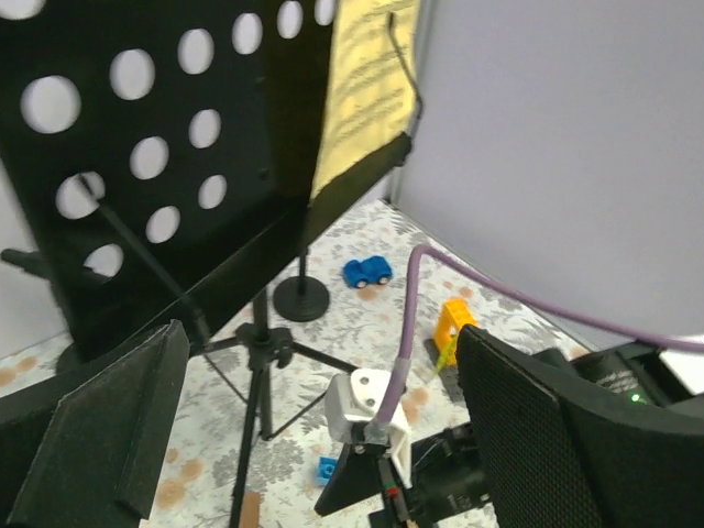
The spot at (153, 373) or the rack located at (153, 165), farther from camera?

the rack located at (153, 165)

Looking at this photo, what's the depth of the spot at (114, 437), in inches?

3.8 inches

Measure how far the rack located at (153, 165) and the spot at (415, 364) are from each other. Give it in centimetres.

66.9 centimetres

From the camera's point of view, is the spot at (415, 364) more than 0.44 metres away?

yes

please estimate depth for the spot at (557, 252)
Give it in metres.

0.957 metres

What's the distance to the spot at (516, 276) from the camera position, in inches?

41.4 inches

